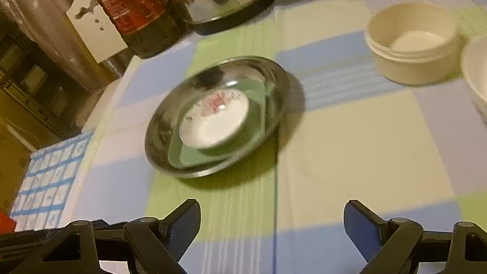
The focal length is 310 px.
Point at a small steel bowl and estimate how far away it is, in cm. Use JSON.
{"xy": [228, 71], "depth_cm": 45.6}
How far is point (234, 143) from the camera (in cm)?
38.3
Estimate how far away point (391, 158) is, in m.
0.282
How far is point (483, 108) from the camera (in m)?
0.214
